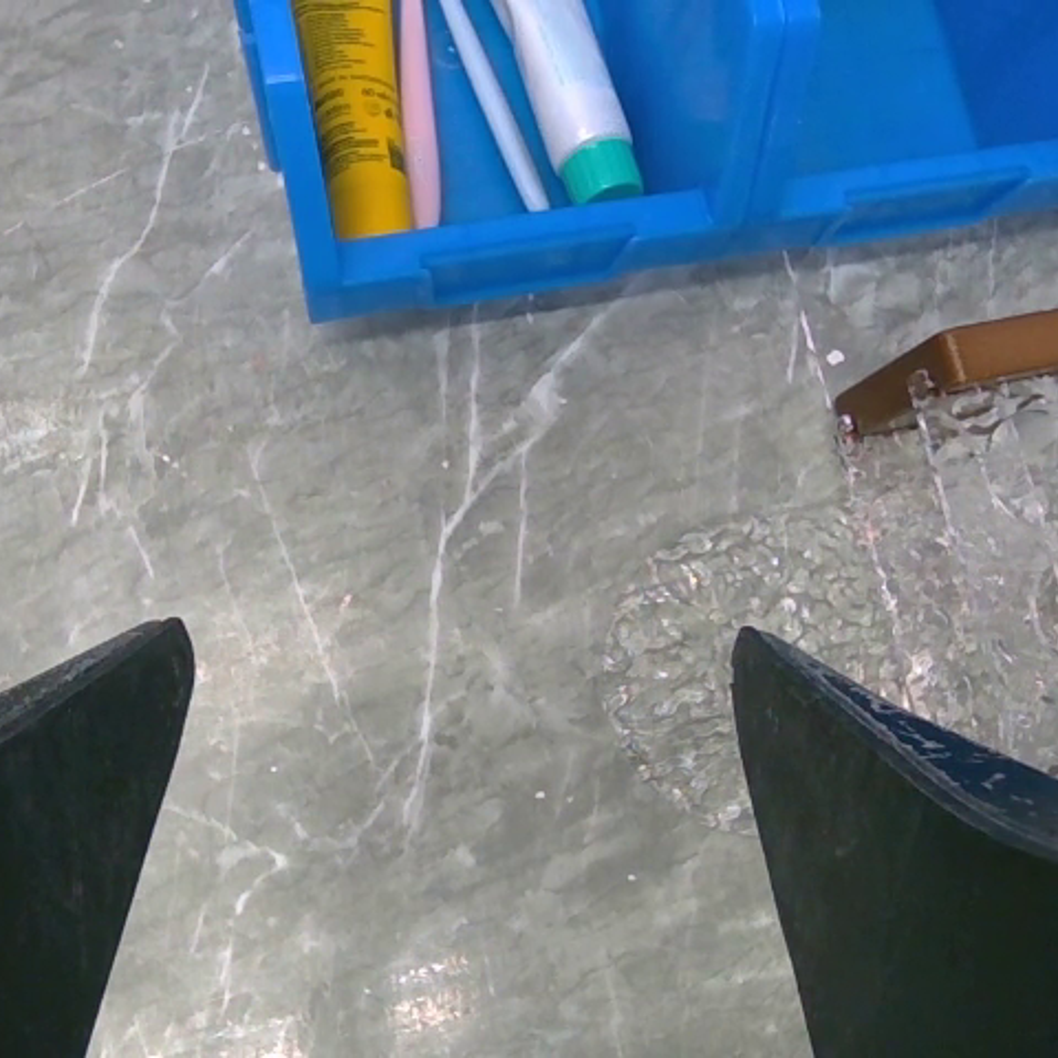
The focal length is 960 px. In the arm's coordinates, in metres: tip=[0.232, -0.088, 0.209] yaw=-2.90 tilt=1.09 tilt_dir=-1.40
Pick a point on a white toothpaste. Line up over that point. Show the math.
White toothpaste: pixel (560, 78)
Where the gripper would land: (403, 692)
Error right in the image ≈ 0.049 m
Error up in the image ≈ 0.223 m
Image right, in the arm's axes = (cos(yaw), sin(yaw)) = (cos(-2.90), sin(-2.90)) = (-0.971, -0.239)
Image up, in the arm's axes = (-sin(yaw), cos(yaw)) = (0.239, -0.971)
Move = error right · image right + error up · image up = 0.049 · (-0.971, -0.239) + 0.223 · (0.239, -0.971) = (0.006, -0.228) m
Goal = tip + move = (0.232, -0.088) + (0.006, -0.228) = (0.238, -0.316) m
Distance to move = √(0.006² + (-0.228)²) = 0.228 m
Lined up before the move (within 0.02 m)? 0.228 ≥ 0.02, so no
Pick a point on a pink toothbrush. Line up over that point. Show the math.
Pink toothbrush: pixel (417, 111)
Where the gripper would land: (403, 692)
Error right in the image ≈ -0.003 m
Error up in the image ≈ 0.219 m
Image right, in the arm's axes = (cos(yaw), sin(yaw)) = (cos(-2.90), sin(-2.90)) = (-0.971, -0.239)
Image up, in the arm's axes = (-sin(yaw), cos(yaw)) = (0.239, -0.971)
Move = error right · image right + error up · image up = -0.003 · (-0.971, -0.239) + 0.219 · (0.239, -0.971) = (0.055, -0.212) m
Goal = tip + move = (0.232, -0.088) + (0.055, -0.212) = (0.287, -0.300) m
Distance to move = √(0.055² + (-0.212)²) = 0.219 m
Lined up before the move (within 0.02 m)? 0.219 ≥ 0.02, so no
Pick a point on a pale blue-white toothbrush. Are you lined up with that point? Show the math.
Pale blue-white toothbrush: pixel (497, 122)
Where the gripper would land: (403, 692)
Error right in the image ≈ 0.028 m
Error up in the image ≈ 0.215 m
Image right, in the arm's axes = (cos(yaw), sin(yaw)) = (cos(-2.90), sin(-2.90)) = (-0.971, -0.239)
Image up, in the arm's axes = (-sin(yaw), cos(yaw)) = (0.239, -0.971)
Move = error right · image right + error up · image up = 0.028 · (-0.971, -0.239) + 0.215 · (0.239, -0.971) = (0.024, -0.215) m
Goal = tip + move = (0.232, -0.088) + (0.024, -0.215) = (0.256, -0.303) m
Distance to move = √(0.024² + (-0.215)²) = 0.216 m
Lined up (within 0.02 m)? 0.216 ≥ 0.02, so no
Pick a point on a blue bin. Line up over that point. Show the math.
Blue bin: pixel (556, 247)
Where the gripper would land: (403, 692)
Error right in the image ≈ 0.044 m
Error up in the image ≈ 0.147 m
Image right, in the arm's axes = (cos(yaw), sin(yaw)) = (cos(-2.90), sin(-2.90)) = (-0.971, -0.239)
Image up, in the arm's axes = (-sin(yaw), cos(yaw)) = (0.239, -0.971)
Move = error right · image right + error up · image up = 0.044 · (-0.971, -0.239) + 0.147 · (0.239, -0.971) = (-0.008, -0.153) m
Goal = tip + move = (0.232, -0.088) + (-0.008, -0.153) = (0.224, -0.241) m
Distance to move = √((-0.008)² + (-0.153)²) = 0.153 m
Lined up before the move (within 0.02 m)? 0.153 ≥ 0.02, so no
